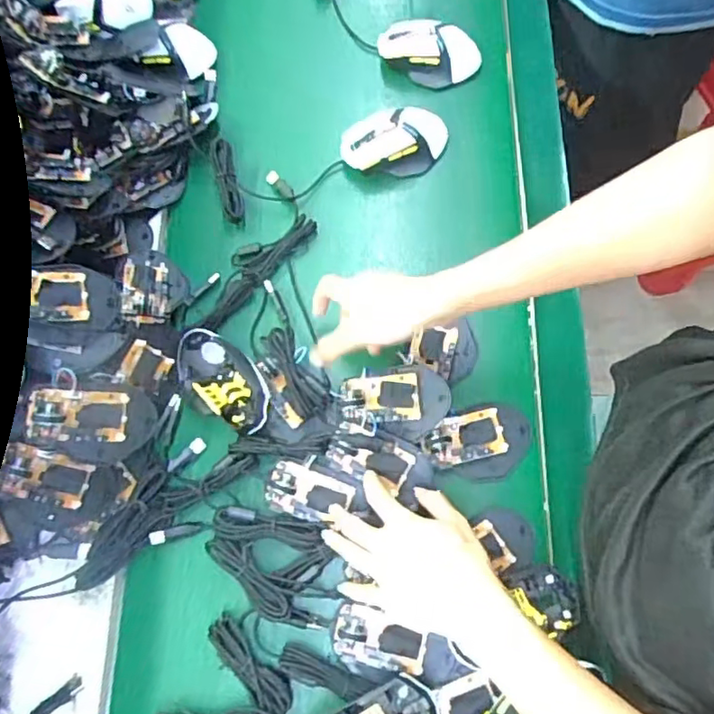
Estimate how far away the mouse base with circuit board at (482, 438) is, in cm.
58.6
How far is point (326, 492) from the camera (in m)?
0.553
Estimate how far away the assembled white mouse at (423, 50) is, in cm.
71.8
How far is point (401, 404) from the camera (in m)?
0.576
